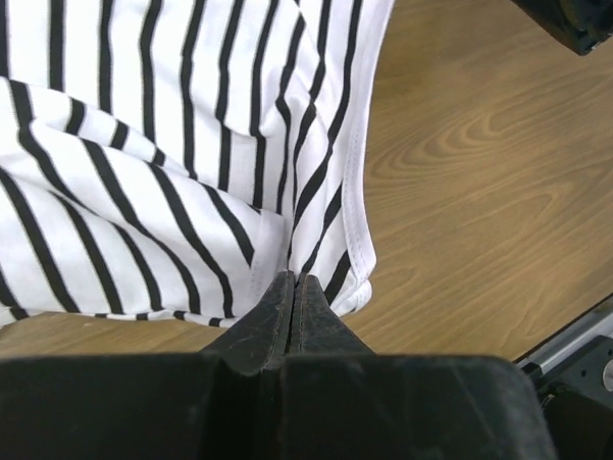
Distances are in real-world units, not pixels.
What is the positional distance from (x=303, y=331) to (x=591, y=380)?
394mm

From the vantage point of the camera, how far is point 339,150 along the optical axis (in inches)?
8.95

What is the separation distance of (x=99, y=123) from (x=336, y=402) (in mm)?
204

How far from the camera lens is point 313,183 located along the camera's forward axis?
219mm

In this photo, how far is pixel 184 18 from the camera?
0.670 feet

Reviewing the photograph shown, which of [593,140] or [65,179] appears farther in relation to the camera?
[593,140]

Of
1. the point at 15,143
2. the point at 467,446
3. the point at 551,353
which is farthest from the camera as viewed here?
the point at 551,353

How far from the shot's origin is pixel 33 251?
18.7 cm

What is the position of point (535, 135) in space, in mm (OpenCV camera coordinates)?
(189, -78, 325)

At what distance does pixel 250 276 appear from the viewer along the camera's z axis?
0.219m

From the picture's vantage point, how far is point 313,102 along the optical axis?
0.226 metres

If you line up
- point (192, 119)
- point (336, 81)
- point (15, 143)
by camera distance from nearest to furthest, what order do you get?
point (15, 143)
point (192, 119)
point (336, 81)

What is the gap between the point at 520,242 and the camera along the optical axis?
323mm

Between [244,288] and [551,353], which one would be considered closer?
[244,288]

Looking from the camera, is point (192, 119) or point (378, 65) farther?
point (378, 65)

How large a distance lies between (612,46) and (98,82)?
1.387 feet

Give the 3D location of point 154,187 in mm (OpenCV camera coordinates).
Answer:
(-75, -21, 198)

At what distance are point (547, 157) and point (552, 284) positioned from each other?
10.9 cm

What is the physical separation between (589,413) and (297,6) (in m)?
0.349

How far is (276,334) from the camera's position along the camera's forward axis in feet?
0.291

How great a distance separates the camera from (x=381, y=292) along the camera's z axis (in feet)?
0.897

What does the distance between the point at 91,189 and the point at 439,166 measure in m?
0.223

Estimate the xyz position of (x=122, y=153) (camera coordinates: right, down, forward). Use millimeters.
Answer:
(-89, -37, 194)
